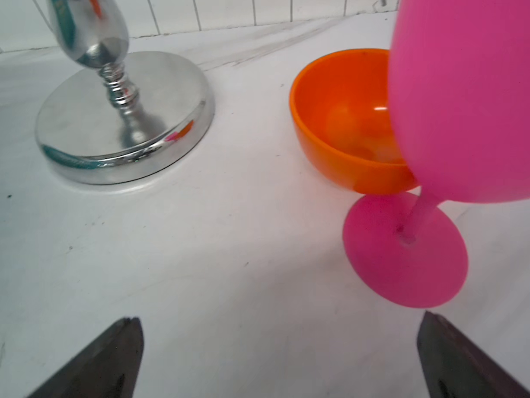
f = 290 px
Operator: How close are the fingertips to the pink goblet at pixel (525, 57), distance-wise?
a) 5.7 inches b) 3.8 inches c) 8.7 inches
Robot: b
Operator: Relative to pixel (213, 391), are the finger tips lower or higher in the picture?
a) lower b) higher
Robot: b
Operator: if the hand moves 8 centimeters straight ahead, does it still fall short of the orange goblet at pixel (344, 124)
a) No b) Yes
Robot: b
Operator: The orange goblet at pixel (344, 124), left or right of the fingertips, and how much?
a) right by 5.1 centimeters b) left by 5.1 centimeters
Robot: a
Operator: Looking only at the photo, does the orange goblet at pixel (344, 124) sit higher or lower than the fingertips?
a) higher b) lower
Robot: a
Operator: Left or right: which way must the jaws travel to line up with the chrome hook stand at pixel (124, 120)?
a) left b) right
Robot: a
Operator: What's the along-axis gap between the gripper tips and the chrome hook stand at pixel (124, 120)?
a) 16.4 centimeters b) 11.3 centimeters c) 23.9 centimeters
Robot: a
